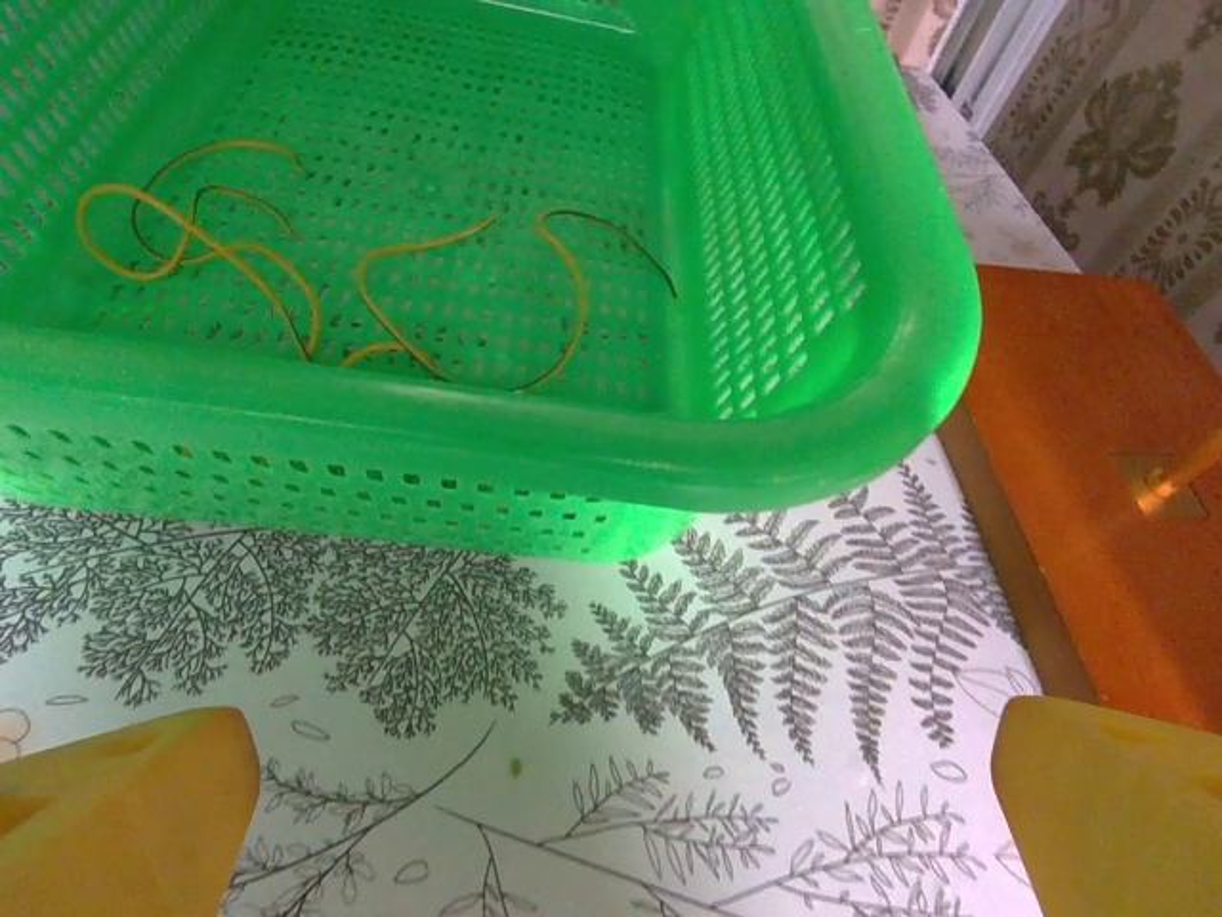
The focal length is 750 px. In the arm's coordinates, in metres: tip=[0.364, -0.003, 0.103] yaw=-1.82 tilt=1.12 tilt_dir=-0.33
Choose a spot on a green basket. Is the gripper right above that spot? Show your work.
Green basket: pixel (745, 132)
Spot straight below the gripper: (556, 871)
Offset right in the image ≈ 0.053 m
Offset up in the image ≈ 0.223 m
Image right, in the arm's axes = (cos(yaw), sin(yaw)) = (cos(-1.82), sin(-1.82)) = (-0.247, -0.969)
Image up, in the arm's axes = (-sin(yaw), cos(yaw)) = (0.969, -0.247)
Move = offset right * image right + offset up * image up = 0.053 * (-0.247, -0.969) + 0.223 * (0.969, -0.247) = (0.203, -0.106) m
Target = tip + move = (0.364, -0.003) + (0.203, -0.106) = (0.567, -0.109) m
Length of the move = sqrt(0.203^2 + (-0.106)^2) = 0.229 m
Lined up (within 0.02 m)? 0.229 >= 0.02, so no
